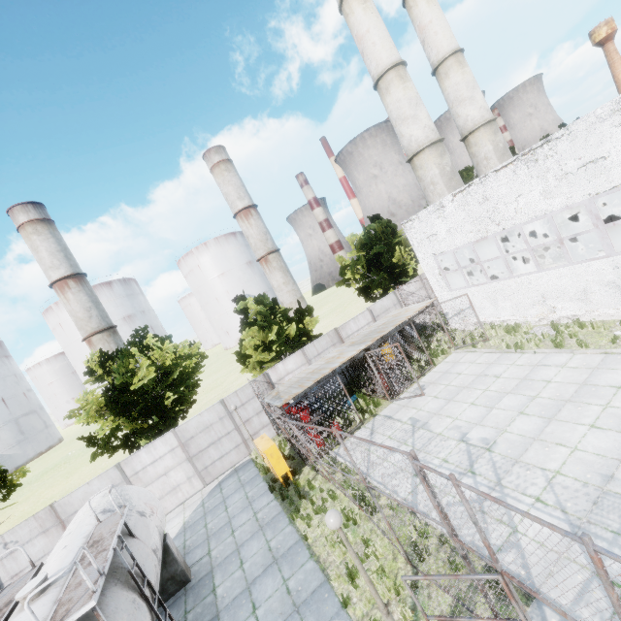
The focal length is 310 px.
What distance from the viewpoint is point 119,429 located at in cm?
1925

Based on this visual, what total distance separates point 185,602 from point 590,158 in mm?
20830

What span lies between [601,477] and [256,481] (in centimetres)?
1301

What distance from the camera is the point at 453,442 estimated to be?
10930 millimetres

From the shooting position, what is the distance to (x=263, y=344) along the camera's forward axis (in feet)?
68.4

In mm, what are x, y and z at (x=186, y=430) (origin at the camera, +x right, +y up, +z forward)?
(-6823, -6609, 17125)

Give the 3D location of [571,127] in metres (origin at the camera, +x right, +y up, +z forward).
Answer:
(9.56, 6.69, 11.35)

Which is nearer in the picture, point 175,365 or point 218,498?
point 218,498

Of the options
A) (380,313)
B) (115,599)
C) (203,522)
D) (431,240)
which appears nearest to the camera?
(115,599)

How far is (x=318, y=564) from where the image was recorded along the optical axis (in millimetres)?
9016

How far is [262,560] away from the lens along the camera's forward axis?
401 inches

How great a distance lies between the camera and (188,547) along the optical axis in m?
12.8

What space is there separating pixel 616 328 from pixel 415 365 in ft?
29.2

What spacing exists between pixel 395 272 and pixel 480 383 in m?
13.1

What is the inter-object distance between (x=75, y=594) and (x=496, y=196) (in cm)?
1930

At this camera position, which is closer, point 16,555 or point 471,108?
point 16,555

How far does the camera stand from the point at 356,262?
2609 cm

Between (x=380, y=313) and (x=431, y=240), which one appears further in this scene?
(x=380, y=313)

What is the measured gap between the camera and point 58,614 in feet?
19.1

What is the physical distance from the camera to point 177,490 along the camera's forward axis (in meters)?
16.7

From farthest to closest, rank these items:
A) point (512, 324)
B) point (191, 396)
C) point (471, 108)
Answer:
point (471, 108) > point (191, 396) > point (512, 324)

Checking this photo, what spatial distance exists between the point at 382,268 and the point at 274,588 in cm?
2245

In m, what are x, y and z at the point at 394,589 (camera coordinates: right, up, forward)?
(1.92, -6.40, 7.12)
